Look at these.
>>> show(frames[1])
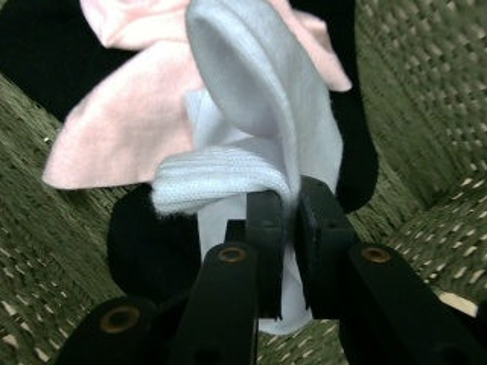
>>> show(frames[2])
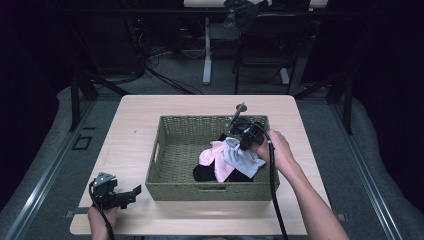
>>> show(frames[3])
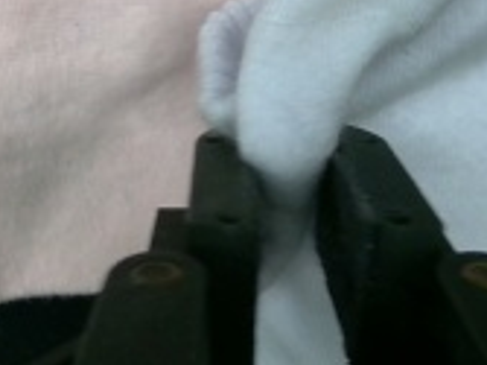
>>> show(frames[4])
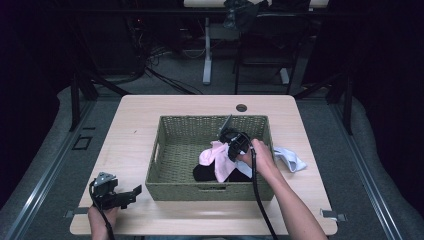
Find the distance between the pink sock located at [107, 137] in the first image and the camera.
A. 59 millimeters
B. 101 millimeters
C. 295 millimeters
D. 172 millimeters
D.
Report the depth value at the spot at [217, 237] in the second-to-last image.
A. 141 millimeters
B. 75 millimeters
B.
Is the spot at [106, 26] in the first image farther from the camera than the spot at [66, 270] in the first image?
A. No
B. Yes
A.
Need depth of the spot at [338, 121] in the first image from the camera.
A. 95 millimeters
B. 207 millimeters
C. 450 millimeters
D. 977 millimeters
B.
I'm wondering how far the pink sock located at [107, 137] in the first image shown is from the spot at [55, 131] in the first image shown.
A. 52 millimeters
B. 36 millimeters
A.
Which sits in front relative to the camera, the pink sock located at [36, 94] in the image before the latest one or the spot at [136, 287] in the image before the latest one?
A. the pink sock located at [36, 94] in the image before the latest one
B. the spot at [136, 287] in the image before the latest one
B.
